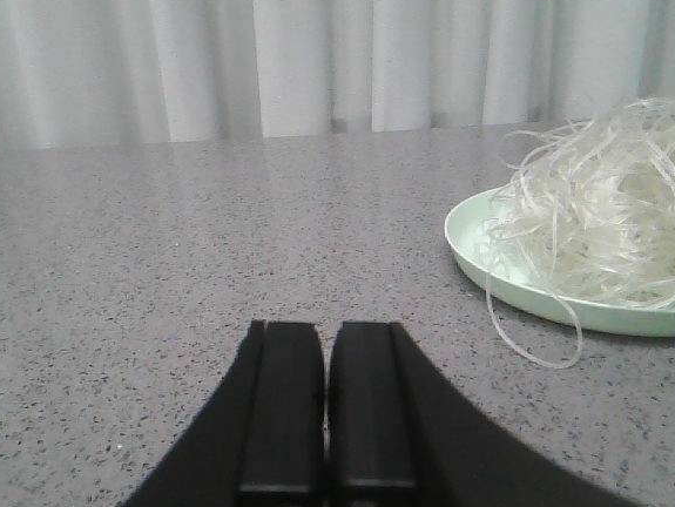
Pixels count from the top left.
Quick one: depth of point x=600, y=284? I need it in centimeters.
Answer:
Depth: 28.9 cm.
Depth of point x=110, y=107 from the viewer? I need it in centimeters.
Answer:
72.7 cm from the camera.
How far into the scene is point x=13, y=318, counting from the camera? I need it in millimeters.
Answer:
Depth: 328 mm.
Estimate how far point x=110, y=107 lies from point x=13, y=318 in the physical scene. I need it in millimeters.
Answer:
470 mm or so.
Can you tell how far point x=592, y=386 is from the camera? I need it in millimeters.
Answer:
I'd say 250 mm.
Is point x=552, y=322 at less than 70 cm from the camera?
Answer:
yes
